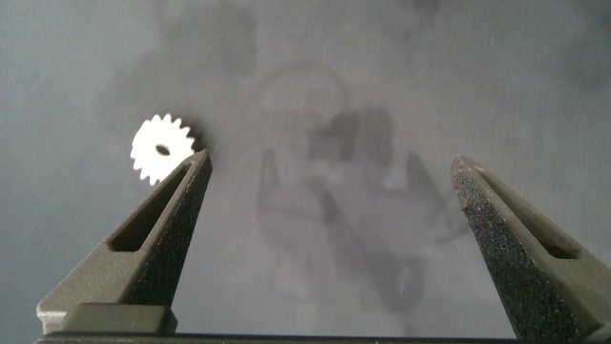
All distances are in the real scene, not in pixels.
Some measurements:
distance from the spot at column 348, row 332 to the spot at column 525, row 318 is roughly 19 cm
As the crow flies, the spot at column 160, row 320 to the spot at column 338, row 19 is 21 cm.
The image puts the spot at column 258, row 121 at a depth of 23 cm.
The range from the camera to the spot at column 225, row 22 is 22 cm.
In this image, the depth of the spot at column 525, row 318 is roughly 8 cm.
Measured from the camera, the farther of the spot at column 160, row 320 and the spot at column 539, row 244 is the spot at column 539, row 244.
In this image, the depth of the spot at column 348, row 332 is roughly 25 cm.
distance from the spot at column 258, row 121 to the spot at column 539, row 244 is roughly 19 cm
